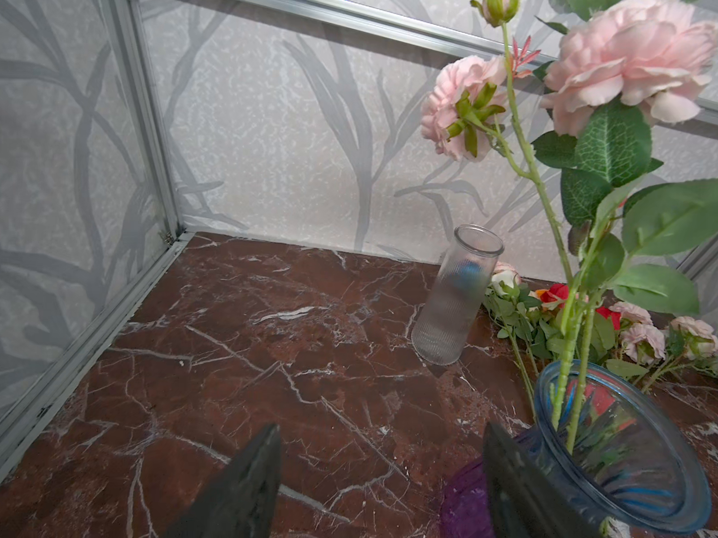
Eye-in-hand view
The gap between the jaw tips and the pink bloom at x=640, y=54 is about 21 cm.
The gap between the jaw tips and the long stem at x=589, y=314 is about 18 cm.
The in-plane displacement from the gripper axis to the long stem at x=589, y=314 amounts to 15 cm right and 3 cm down.
